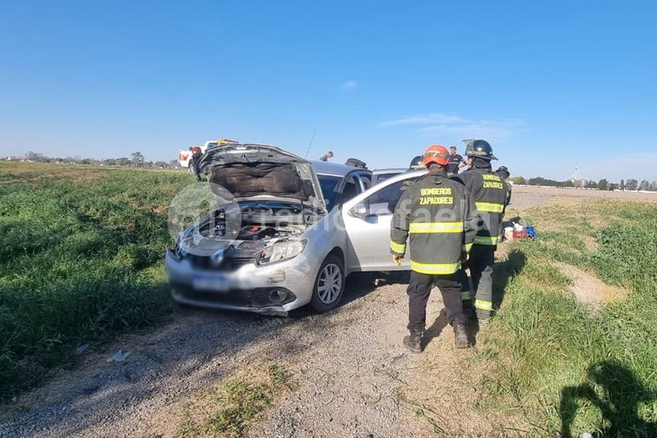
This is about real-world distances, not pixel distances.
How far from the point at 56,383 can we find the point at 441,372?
294 cm

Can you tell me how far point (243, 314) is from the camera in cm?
414

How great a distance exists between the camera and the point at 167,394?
269 centimetres

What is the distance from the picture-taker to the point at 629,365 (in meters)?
2.68

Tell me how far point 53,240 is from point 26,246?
0.37m

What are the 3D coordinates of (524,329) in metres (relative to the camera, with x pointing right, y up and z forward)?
(1.71, -0.96, 3.30)

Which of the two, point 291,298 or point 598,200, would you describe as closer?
point 291,298

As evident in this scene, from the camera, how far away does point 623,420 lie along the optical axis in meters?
2.32

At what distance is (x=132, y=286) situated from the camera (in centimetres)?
416

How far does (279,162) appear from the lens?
460 cm

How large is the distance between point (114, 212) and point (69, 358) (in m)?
7.26

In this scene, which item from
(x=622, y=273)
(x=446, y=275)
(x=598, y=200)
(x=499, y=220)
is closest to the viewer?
(x=446, y=275)

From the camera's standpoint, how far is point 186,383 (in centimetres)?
284

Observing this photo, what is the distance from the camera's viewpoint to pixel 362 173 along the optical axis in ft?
19.9

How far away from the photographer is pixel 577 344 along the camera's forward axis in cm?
295

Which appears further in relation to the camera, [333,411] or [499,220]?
[499,220]

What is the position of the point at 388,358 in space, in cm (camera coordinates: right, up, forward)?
(51, -120, 324)

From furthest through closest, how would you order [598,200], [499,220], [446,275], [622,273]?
1. [598,200]
2. [622,273]
3. [499,220]
4. [446,275]

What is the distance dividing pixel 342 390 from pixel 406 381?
51 cm

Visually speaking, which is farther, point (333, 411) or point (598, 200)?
point (598, 200)

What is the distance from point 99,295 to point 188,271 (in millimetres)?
910

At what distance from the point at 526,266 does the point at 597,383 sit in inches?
114

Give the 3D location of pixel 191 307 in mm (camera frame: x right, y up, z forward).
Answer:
(-1480, -952, 4094)
